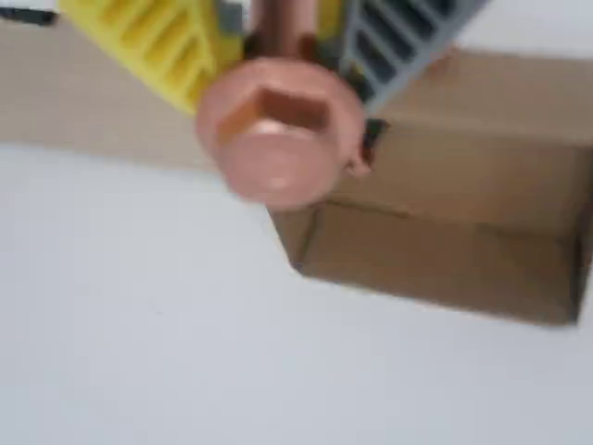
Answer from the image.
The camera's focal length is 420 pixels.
The spot at (587, 390) from the spot at (42, 349), distance (centimetres)? No need to be exact. Answer: about 54 cm
Compute the depth of the spot at (587, 390) in camera coordinates. Give it in centimetres. No need to be exact. Answer: about 38 cm
Depth reading at the spot at (53, 349) (centimetres)? No need to be exact. Answer: about 45 cm
how far between the spot at (120, 403) and the spot at (53, 349)
Give it in centimetres. No need to be exact. Answer: about 9 cm
Tell me how far into the scene the spot at (42, 349) sits, measured from the camera. Give it in centimetres. No need to be exact. Answer: about 46 cm
